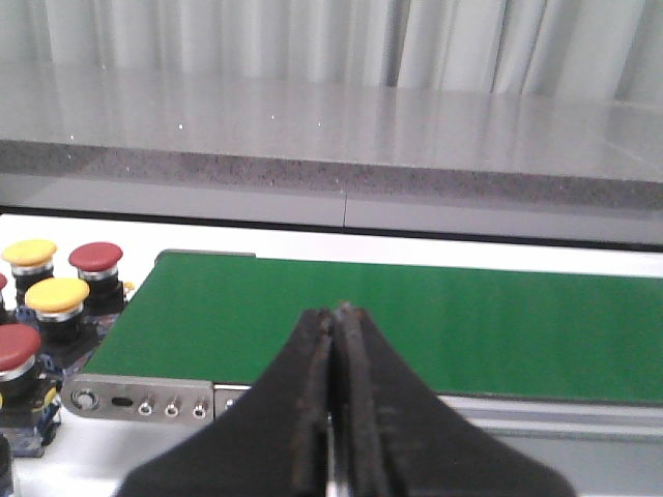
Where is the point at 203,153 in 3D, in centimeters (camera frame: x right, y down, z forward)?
(-14.7, -8.2, 58.2)

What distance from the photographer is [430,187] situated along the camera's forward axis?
59.4 centimetres

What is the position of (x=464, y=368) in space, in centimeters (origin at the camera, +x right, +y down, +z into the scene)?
(7.8, 8.4, 30.1)

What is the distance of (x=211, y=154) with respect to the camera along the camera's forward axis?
582 millimetres

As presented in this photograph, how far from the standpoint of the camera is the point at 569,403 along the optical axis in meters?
0.28

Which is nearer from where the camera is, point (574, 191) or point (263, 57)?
point (574, 191)

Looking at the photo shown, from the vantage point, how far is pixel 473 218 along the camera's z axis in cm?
61.5

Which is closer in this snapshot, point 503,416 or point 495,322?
point 503,416

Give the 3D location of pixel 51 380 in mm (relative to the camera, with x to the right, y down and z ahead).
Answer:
(-171, 94, 312)

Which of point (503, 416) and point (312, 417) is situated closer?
point (312, 417)

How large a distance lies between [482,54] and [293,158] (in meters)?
0.60

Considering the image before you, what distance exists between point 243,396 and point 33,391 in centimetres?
28.3

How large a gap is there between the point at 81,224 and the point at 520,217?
1.720 feet

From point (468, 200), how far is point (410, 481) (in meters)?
0.57

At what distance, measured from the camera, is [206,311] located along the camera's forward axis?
1.120 feet

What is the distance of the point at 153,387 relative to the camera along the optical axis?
0.889 ft

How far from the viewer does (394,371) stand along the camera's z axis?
0.284 ft

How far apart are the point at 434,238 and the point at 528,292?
24.6cm

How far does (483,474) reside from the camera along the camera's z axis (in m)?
0.06

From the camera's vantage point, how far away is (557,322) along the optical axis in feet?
1.15

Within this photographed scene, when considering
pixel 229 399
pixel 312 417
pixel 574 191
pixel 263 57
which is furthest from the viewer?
pixel 263 57

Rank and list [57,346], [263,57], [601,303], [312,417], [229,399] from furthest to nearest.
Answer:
1. [263,57]
2. [601,303]
3. [57,346]
4. [229,399]
5. [312,417]

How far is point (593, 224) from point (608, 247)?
0.140 ft
